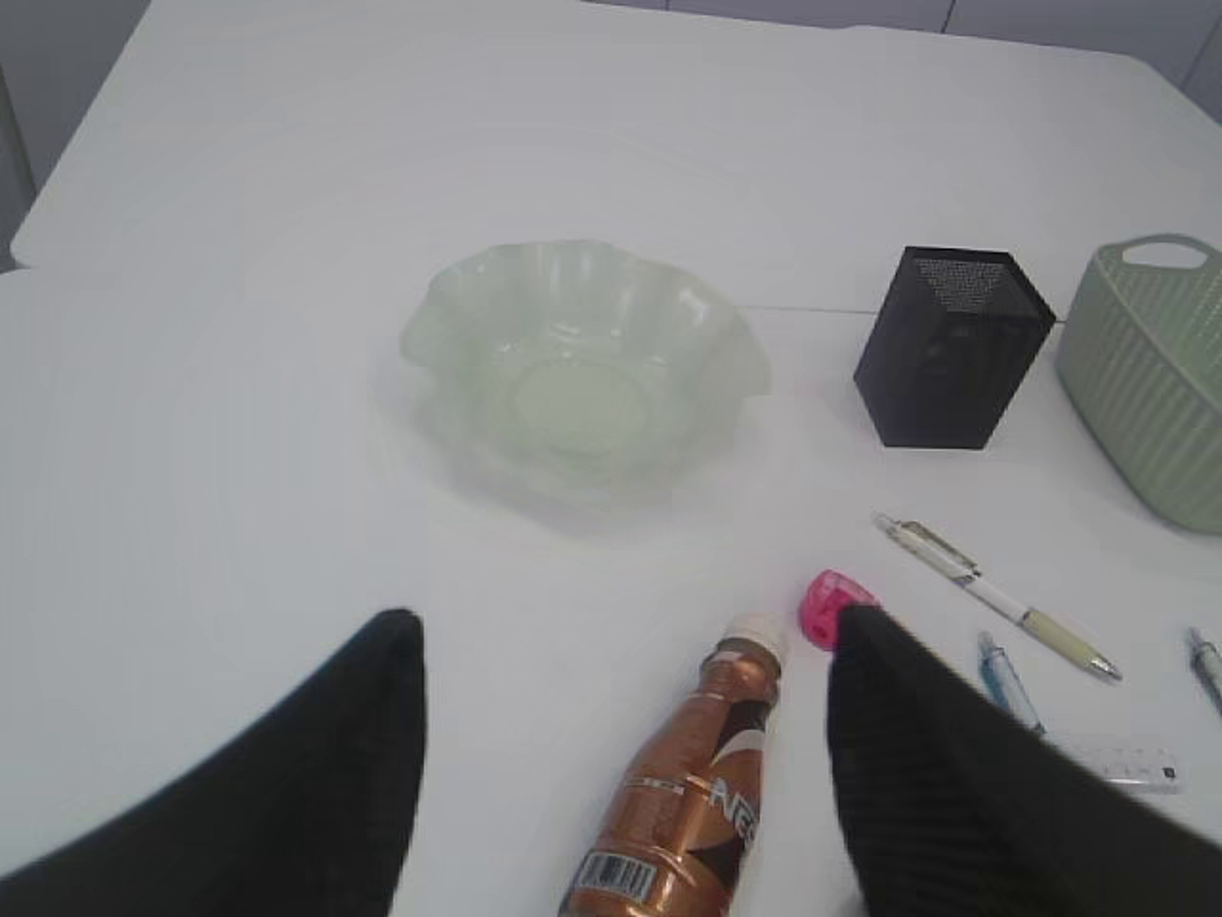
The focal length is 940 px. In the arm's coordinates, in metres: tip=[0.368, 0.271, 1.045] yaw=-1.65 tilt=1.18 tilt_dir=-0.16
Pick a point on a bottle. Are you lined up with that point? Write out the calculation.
Bottle: at (688, 795)
Where the gripper would land if lowered vertically: below the picture
Gap right in the picture ~ 0.070 m
Gap up in the picture ~ 0.098 m
Picture right, in the arm's axes = (cos(yaw), sin(yaw)) = (cos(-1.65), sin(-1.65)) = (-0.079, -0.997)
Picture up, in the arm's axes = (-sin(yaw), cos(yaw)) = (0.997, -0.079)
Move = gap right * picture right + gap up * picture up = 0.070 * (-0.079, -0.997) + 0.098 * (0.997, -0.079) = (0.092, -0.078) m
Target = tip + move = (0.368, 0.271) + (0.092, -0.078) = (0.460, 0.193) m
Length of the move = sqrt(0.092**2 + (-0.078)**2) = 0.121 m
Lined up (within 0.02 m)? 0.121 >= 0.02, so no
